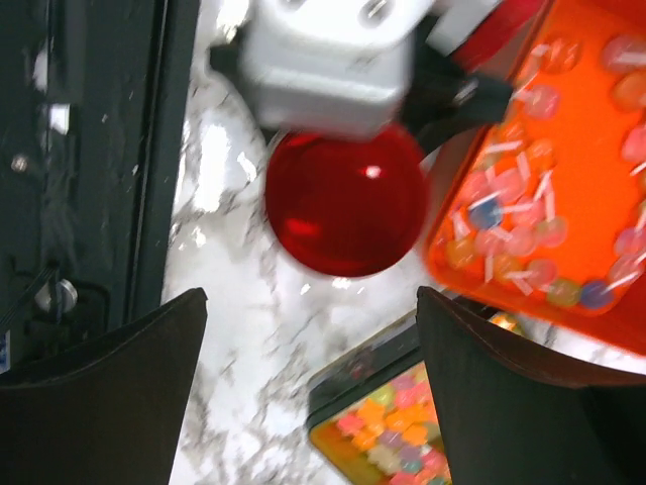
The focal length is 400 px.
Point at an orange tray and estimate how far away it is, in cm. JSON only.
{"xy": [565, 172], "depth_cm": 27.0}
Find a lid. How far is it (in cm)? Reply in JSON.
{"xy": [345, 202], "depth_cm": 14.3}
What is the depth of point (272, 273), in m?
0.298
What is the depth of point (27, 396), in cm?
6.2
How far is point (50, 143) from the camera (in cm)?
26.3
